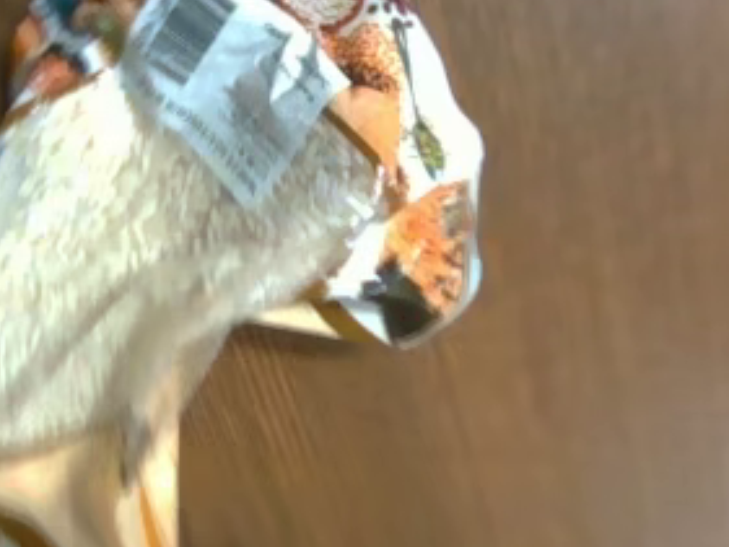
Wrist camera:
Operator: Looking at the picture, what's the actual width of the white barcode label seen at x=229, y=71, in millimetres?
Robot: Something like 48mm.
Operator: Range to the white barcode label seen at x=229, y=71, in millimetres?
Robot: I'd estimate 189mm.
